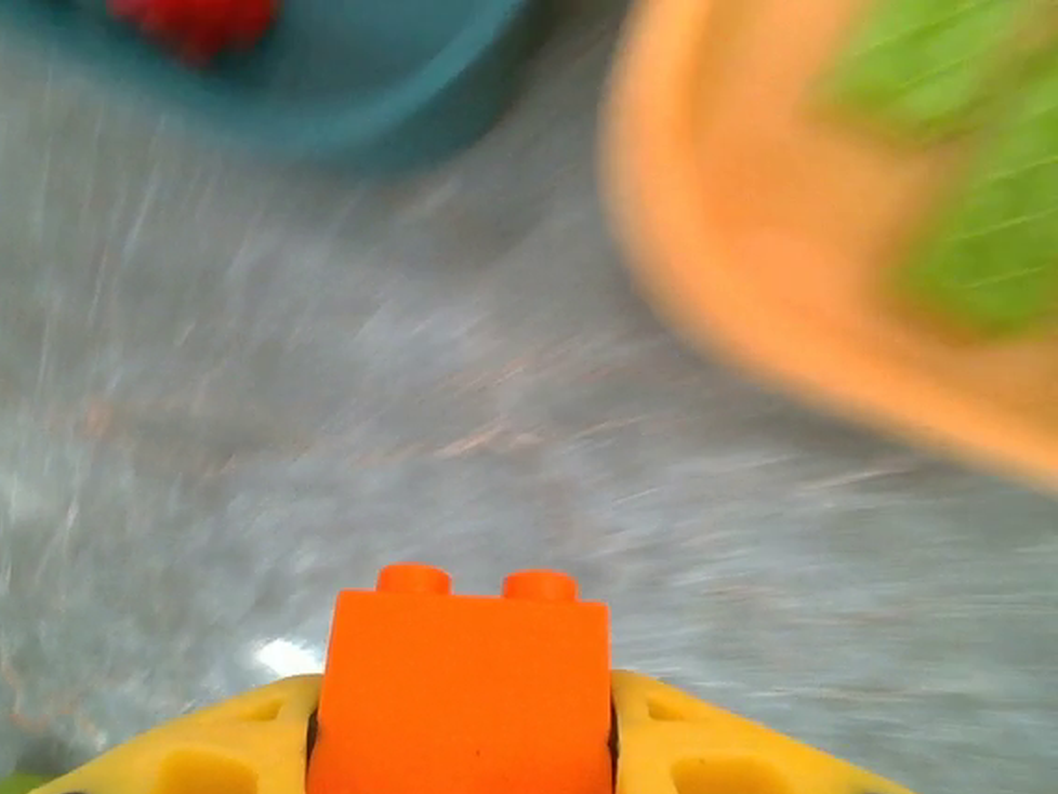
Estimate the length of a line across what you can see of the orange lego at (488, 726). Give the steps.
Real size ≈ 3.1 cm
Edges: (319, 719), (609, 732)
Size in the image = √((609 − 319)² + (732 − 719)²) = 290 px
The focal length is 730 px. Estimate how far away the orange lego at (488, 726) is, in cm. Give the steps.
Depth = focal length × real size ÷ size in the image = 730 × 3.1 ÷ 290 = 7.8 cm
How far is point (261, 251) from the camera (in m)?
0.21
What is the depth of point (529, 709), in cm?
7.7
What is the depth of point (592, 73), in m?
0.20
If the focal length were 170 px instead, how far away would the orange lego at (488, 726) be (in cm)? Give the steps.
Depth = focal length × real size ÷ size in the image = 170 × 3.1 ÷ 290 = 1.8 cm
